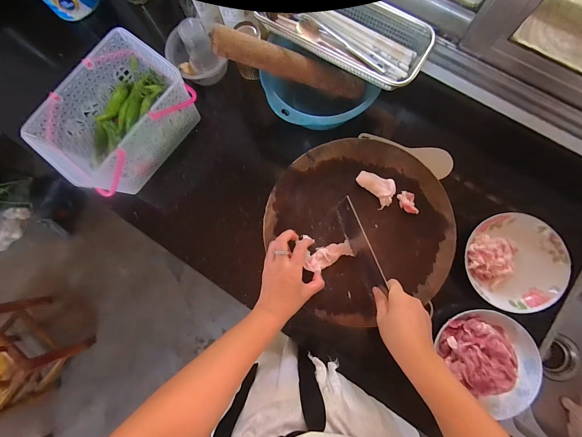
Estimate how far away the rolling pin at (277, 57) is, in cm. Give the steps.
Opposite edges: (210, 37), (364, 93)
Physical size ≈ 29.5 cm
Size in the image = √((364 - 210)² + (93 - 37)²) = 164 px
Focal length ≈ 270 px
Distance from the camera = focal length × physical size / size in the image = 270 × 29.5 / 164 = 48.6 cm
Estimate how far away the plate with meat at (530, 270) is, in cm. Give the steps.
Opposite edges: (464, 263), (572, 263)
Physical size ≈ 19.8 cm
Size in the image = 572 - 464 = 108 px
Distance from the camera = focal length × physical size / size in the image = 270 × 19.8 / 108 = 49.5 cm
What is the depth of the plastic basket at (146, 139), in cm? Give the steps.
Opposite edges: (165, 59), (63, 176)
Physical size ≈ 31.3 cm
Size in the image = √((165 - 63)² + (176 - 59)²) = 155 px
Distance from the camera = focal length × physical size / size in the image = 270 × 31.3 / 155 = 54.5 cm
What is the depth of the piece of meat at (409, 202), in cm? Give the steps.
Opposite edges: (403, 190), (410, 213)
Physical size ≈ 4.5 cm
Size in the image = √((410 - 403)² + (213 - 190)²) = 24 px
Distance from the camera = focal length × physical size / size in the image = 270 × 4.5 / 24 = 50.6 cm
